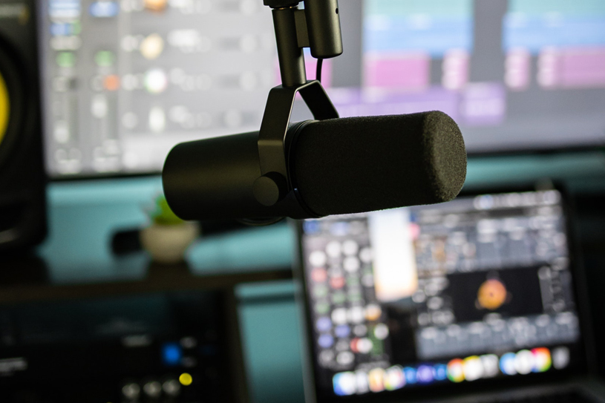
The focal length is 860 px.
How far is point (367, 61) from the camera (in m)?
1.181
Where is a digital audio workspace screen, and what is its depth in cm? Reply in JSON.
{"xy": [439, 293], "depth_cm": 100.2}
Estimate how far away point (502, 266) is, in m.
1.023
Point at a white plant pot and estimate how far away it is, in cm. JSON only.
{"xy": [168, 240], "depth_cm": 96.2}
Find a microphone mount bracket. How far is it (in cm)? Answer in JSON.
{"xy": [281, 141], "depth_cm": 49.3}
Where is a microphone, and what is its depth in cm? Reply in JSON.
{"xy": [322, 169], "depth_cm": 49.6}
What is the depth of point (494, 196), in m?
1.030
